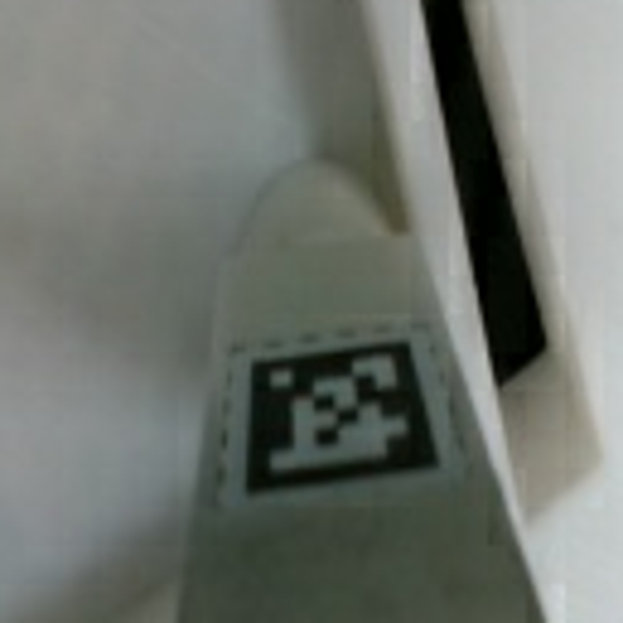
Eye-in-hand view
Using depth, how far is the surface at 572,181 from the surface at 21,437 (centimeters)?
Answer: around 9.9 cm
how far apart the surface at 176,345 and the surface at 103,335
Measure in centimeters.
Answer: around 1.4 cm
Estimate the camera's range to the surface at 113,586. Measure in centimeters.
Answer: around 13.6 cm
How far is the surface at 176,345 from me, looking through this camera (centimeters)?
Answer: around 14.0 cm
